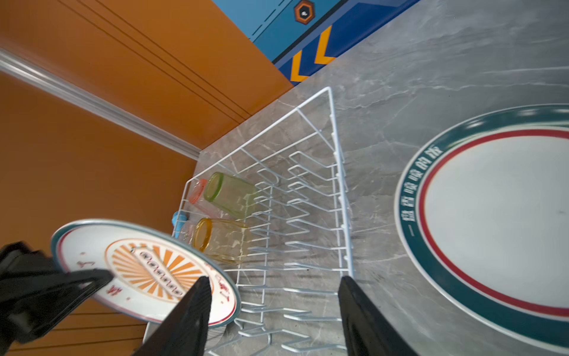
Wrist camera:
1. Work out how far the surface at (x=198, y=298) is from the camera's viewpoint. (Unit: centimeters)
7.7 centimetres
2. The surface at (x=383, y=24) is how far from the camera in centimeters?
41.4 centimetres
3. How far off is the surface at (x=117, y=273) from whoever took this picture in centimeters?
21.3 centimetres
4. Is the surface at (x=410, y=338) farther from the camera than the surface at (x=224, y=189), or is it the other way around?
the surface at (x=224, y=189)
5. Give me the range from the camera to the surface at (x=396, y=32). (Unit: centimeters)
36.8 centimetres
